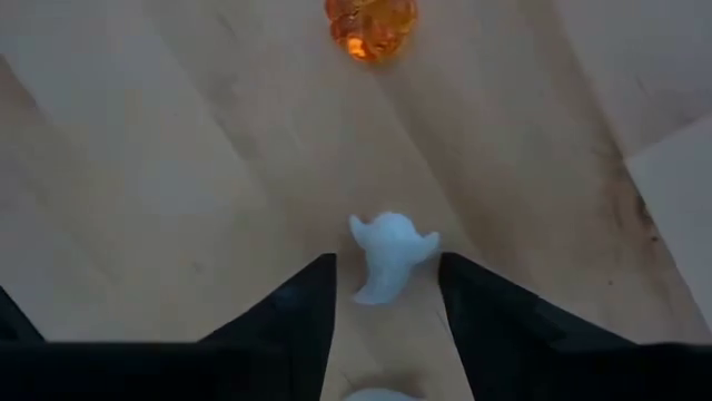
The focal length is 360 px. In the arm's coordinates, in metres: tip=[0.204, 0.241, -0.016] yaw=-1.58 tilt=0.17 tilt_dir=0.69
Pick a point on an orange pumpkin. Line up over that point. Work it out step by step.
Orange pumpkin: pixel (372, 26)
Going straight down, the gripper lands at: (393, 264)
Error right in the picture ≈ -0.007 m
Error up in the picture ≈ 0.065 m
Picture right, in the arm's axes = (cos(yaw), sin(yaw)) = (cos(-1.58), sin(-1.58)) = (-0.009, -1.000)
Picture up, in the arm's axes = (-sin(yaw), cos(yaw)) = (1.000, -0.009)
Move = error right * picture right + error up * picture up = -0.007 * (-0.009, -1.000) + 0.065 * (1.000, -0.009) = (0.065, 0.006) m
New position = tip + move = (0.204, 0.241) + (0.065, 0.006) = (0.269, 0.247) m
Length of the move = sqrt(0.065^2 + 0.006^2) = 0.065 m
Lined up to begin with (within 0.02 m)? 0.065 >= 0.02, so no
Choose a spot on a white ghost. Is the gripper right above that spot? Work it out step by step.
White ghost: pixel (389, 256)
Going straight down, the gripper lands at: (393, 264)
Error right in the picture ≈ -0.001 m
Error up in the picture ≈ 0.005 m
Picture right, in the arm's axes = (cos(yaw), sin(yaw)) = (cos(-1.58), sin(-1.58)) = (-0.009, -1.000)
Picture up, in the arm's axes = (-sin(yaw), cos(yaw)) = (1.000, -0.009)
Move = error right * picture right + error up * picture up = -0.001 * (-0.009, -1.000) + 0.005 * (1.000, -0.009) = (0.005, 0.001) m
New position = tip + move = (0.204, 0.241) + (0.005, 0.001) = (0.209, 0.242) m
Length of the move = sqrt(0.005^2 + 0.001^2) = 0.005 m
Lined up (within 0.02 m)? 0.005 < 0.02, so yes
